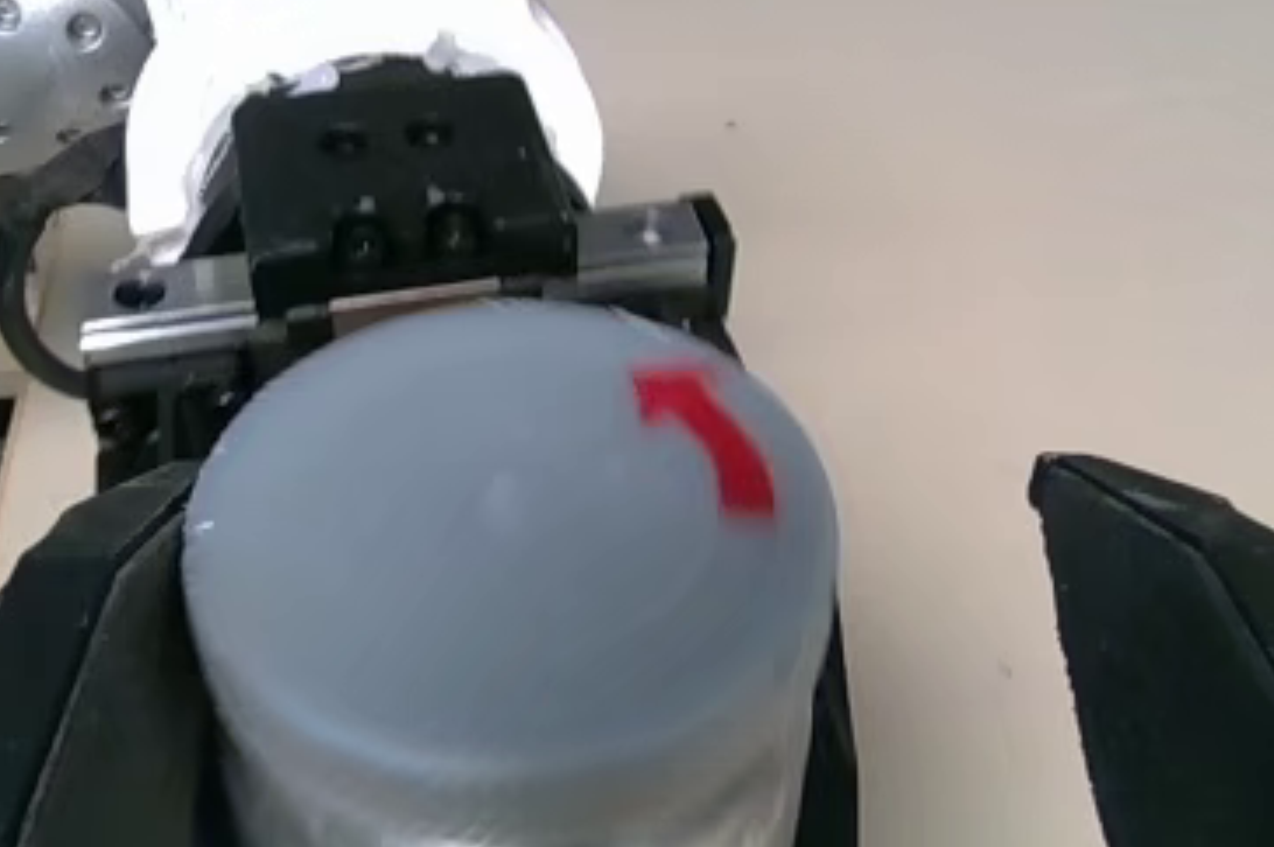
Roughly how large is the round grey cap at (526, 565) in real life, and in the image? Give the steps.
Real size ≈ 5.3 cm
Endpoints: (183, 565), (834, 565)
Size in pixels = 834 - 183 = 651 px
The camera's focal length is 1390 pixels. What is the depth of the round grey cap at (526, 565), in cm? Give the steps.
Distance = focal length × real size / size in pixels = 1390 × 5.3 / 651 = 11.3 cm
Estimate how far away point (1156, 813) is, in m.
0.097
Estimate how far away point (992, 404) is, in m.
0.390
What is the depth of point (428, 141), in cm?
17.7
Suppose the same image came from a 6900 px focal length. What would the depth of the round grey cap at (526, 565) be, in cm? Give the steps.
Distance = focal length × real size / size in pixels = 6900 × 5.3 / 651 = 56.2 cm
